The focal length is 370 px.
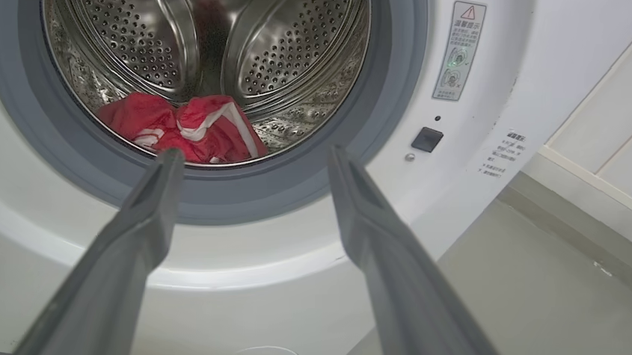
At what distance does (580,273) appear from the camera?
131.8 cm

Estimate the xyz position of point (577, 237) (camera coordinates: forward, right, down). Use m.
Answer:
(1.531, 0.971, 0.219)

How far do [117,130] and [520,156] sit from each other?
444 mm

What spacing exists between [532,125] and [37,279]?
19.85 inches

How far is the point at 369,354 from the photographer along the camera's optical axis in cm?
74.4

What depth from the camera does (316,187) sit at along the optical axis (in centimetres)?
37.0

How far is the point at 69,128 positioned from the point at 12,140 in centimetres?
4.7

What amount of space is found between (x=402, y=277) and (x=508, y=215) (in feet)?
4.985

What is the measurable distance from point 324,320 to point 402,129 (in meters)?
0.275

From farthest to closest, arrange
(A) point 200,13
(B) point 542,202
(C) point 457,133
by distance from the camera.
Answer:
1. (B) point 542,202
2. (A) point 200,13
3. (C) point 457,133

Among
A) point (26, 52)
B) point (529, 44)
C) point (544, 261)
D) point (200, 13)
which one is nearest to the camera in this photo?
point (26, 52)

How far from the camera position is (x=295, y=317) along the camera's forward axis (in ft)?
1.556

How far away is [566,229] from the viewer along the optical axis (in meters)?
1.553

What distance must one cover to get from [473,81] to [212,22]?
1.514 feet

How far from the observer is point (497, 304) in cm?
102.4

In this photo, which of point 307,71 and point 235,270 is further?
point 307,71

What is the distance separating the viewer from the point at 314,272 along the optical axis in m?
0.422

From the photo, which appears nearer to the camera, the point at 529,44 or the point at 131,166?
the point at 529,44

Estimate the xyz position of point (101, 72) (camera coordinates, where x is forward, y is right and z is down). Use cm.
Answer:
(59.8, -38.5, -18.7)

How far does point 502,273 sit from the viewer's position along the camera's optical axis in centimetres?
114.4

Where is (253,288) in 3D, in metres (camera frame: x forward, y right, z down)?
(0.423, -0.071, 0.125)

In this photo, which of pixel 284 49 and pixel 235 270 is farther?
pixel 284 49

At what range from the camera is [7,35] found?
22.7 cm
